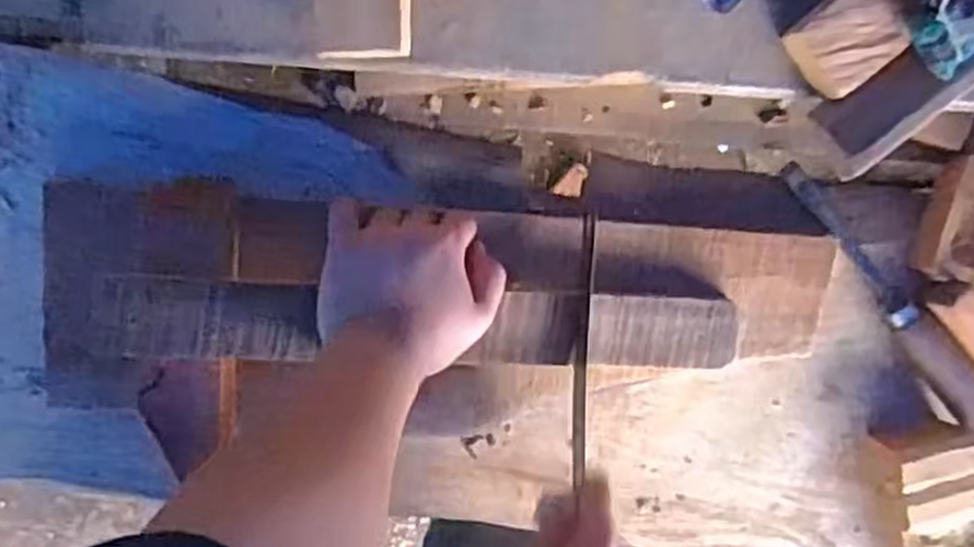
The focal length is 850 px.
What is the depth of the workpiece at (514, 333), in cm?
54.2
